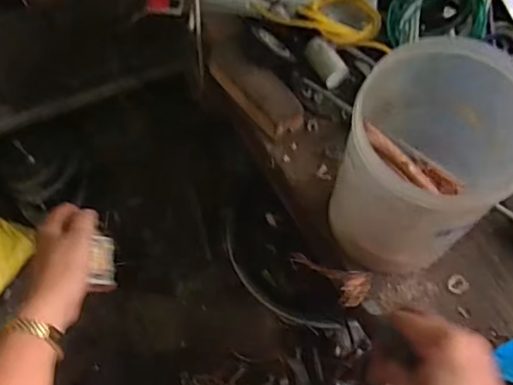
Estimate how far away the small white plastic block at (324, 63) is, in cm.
57.9
